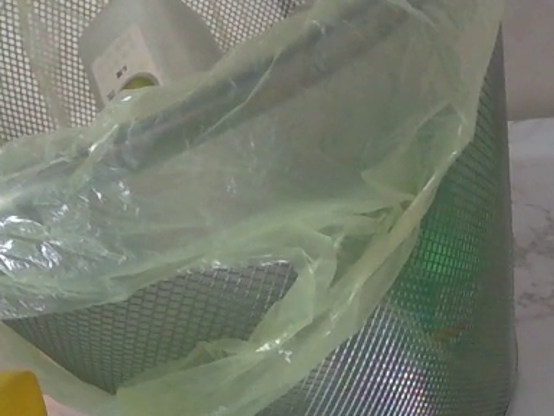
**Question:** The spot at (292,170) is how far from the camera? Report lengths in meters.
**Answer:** 0.120 metres

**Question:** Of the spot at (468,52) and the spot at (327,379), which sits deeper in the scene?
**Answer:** The spot at (327,379)

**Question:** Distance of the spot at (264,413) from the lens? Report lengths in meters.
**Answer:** 0.209 metres

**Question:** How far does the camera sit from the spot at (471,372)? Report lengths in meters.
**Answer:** 0.252 metres

